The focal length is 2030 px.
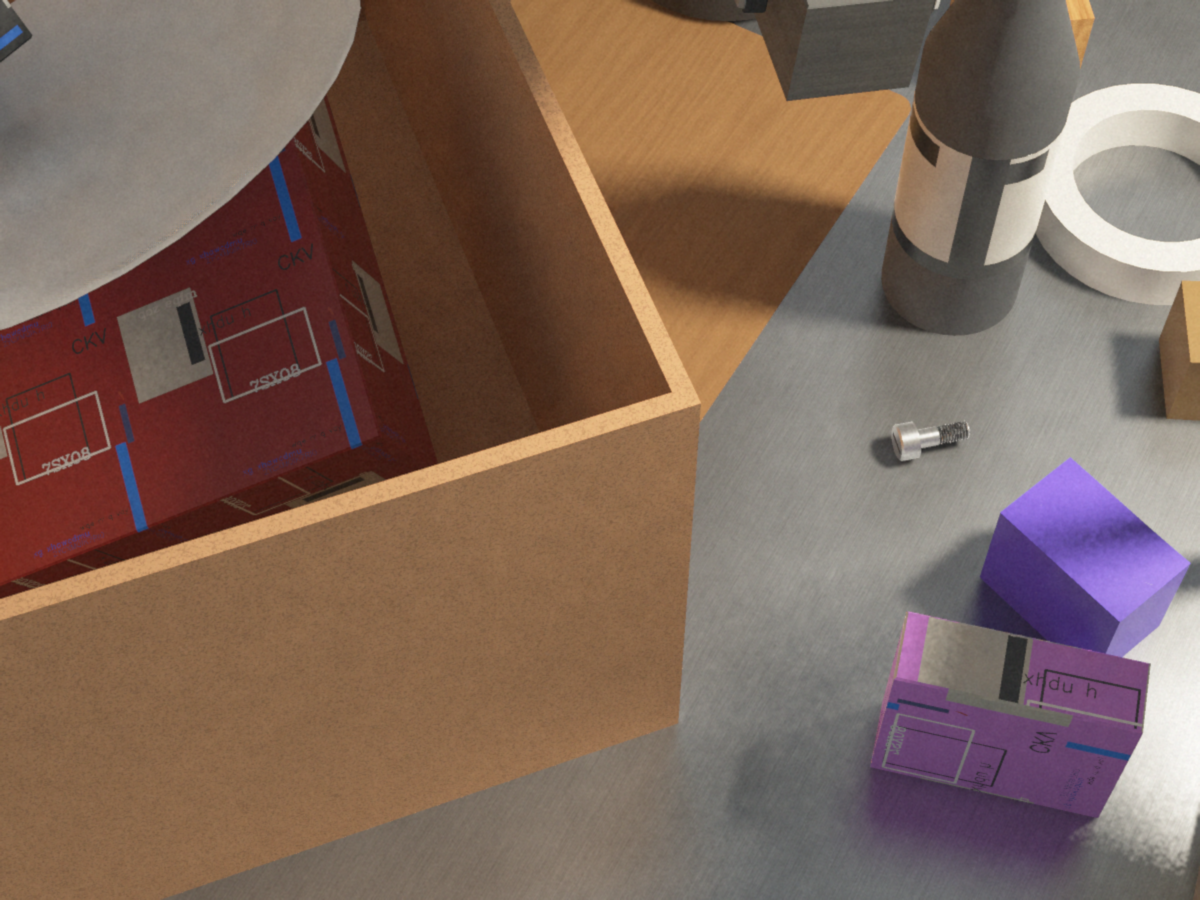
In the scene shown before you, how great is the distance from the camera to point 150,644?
0.592 m

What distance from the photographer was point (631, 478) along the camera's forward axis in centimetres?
61.3

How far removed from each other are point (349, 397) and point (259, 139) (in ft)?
0.318

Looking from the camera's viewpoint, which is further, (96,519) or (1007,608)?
(1007,608)

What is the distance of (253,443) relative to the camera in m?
0.714

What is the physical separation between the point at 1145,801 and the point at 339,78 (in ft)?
1.599

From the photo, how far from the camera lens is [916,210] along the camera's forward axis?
824 mm

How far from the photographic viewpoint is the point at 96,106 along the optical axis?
738 mm

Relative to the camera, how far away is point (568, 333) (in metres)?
0.720

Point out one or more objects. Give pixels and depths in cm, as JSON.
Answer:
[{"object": "box", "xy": [1010, 714], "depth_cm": 70.4}, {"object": "bolt", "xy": [925, 437], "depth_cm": 83.4}]

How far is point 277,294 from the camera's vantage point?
0.724 metres

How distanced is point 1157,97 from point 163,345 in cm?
46.5

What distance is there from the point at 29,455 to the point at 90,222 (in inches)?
4.00

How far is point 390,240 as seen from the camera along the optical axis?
35.44 inches

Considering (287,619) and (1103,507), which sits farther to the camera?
(1103,507)

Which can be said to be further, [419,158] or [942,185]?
[419,158]

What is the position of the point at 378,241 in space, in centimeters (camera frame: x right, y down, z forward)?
(-9.8, -9.3, 90.0)

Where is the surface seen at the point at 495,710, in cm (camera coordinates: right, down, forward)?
(-3.7, 9.1, 71.1)
